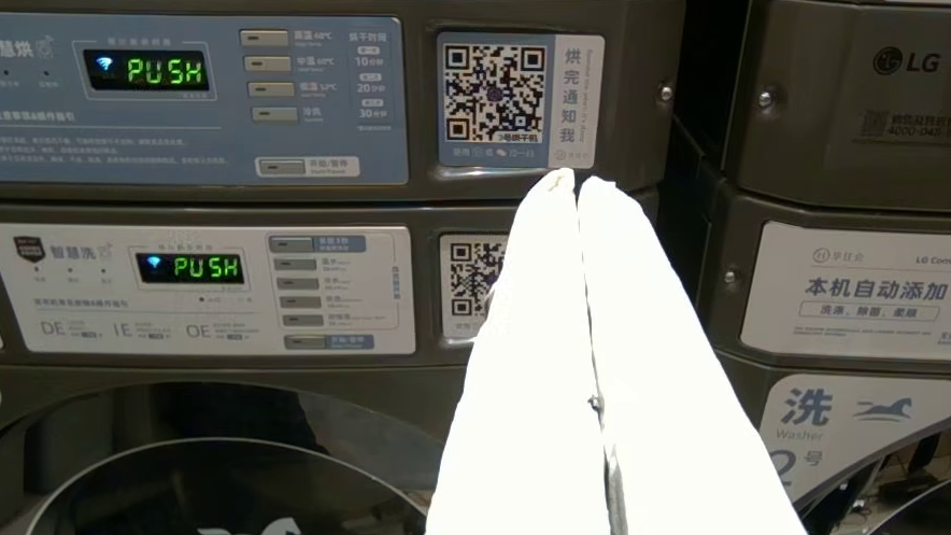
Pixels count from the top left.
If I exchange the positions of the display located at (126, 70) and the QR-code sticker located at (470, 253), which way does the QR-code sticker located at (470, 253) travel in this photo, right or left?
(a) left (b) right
a
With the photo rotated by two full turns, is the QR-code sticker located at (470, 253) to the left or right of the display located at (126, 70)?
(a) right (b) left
a
